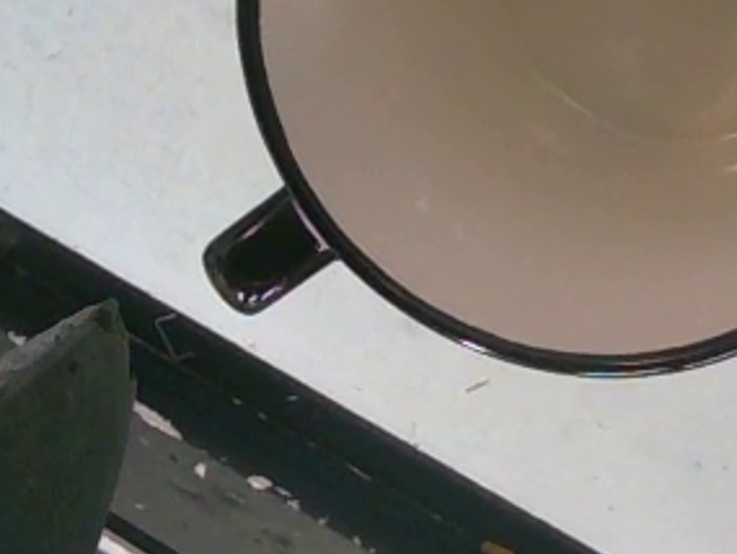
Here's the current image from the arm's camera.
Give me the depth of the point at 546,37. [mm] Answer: 222
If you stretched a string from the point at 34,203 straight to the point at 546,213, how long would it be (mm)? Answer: 180
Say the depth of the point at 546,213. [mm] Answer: 166
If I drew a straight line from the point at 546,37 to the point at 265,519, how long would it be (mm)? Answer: 158
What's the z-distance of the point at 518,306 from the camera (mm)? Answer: 152
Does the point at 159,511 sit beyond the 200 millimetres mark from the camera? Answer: yep
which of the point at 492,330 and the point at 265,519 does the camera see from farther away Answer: point at 265,519
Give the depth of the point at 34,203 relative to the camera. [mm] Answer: 304
